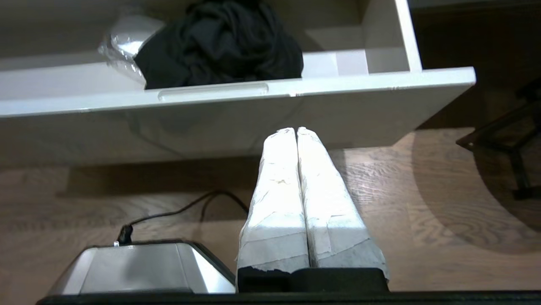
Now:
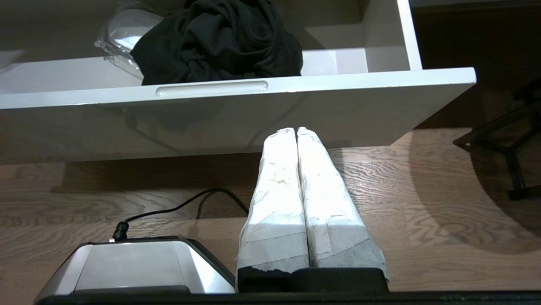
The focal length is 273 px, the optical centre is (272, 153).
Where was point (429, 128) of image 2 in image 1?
[431, 128]
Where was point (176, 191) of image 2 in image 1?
[179, 195]
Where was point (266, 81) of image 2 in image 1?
[267, 84]
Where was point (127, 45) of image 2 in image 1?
[129, 51]
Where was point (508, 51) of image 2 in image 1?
[510, 50]
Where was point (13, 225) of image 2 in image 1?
[19, 230]
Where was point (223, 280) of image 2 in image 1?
[226, 281]
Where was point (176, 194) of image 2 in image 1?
[180, 197]
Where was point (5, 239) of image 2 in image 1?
[11, 244]
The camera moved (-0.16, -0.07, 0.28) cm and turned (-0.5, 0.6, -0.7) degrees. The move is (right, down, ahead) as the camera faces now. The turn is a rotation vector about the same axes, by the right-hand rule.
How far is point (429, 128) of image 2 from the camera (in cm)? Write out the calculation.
Match in image 1: (431, 128)
Lens distortion: small
Without the rotation = (431, 128) rotated by (0.5, -0.6, 0.7) degrees = (428, 128)
Parallax in x = 428 - 429 = -1 px, too small to triangulate
Estimated depth: about 85.6 cm
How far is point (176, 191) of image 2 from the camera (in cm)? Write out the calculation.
Match in image 1: (179, 195)
Lens distortion: small
Without the rotation = (179, 195) rotated by (0.5, -0.6, 0.7) degrees = (175, 192)
Parallax in x = 175 - 176 = -1 px, too small to triangulate
Estimated depth: about 84.5 cm
